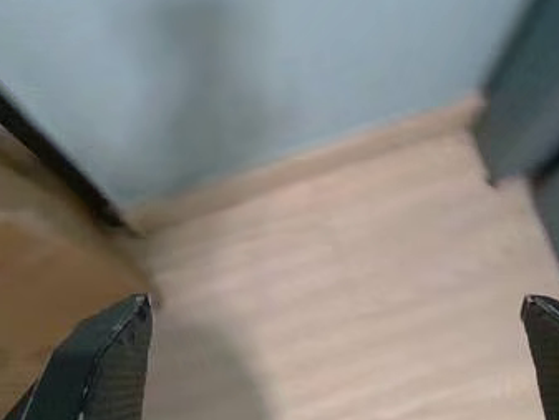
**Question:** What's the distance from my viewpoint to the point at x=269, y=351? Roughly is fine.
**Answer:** 0.73m

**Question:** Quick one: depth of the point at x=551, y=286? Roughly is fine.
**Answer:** 0.73m

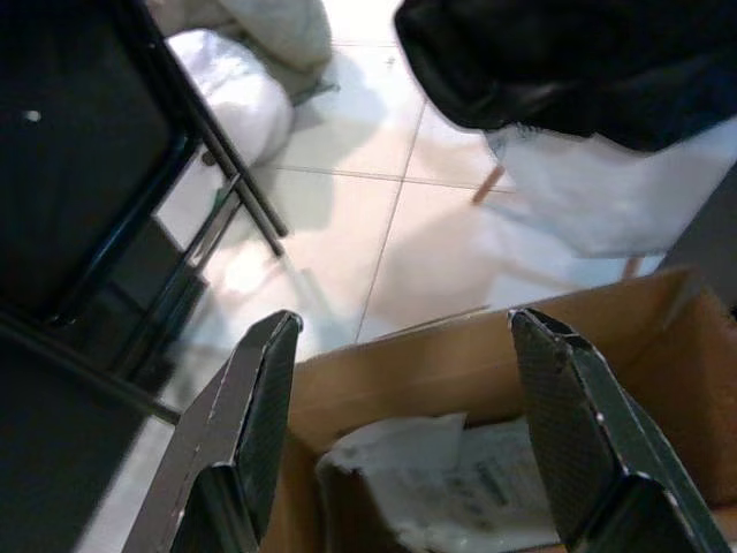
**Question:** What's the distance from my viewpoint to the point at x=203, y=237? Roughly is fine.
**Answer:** 0.79m

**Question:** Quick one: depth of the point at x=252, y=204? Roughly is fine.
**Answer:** 0.90m

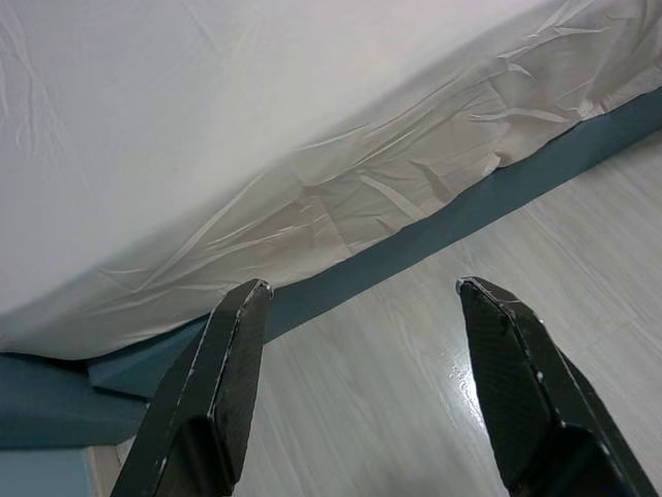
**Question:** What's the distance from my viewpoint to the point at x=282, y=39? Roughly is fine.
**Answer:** 0.54m

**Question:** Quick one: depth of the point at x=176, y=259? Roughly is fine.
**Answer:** 0.49m

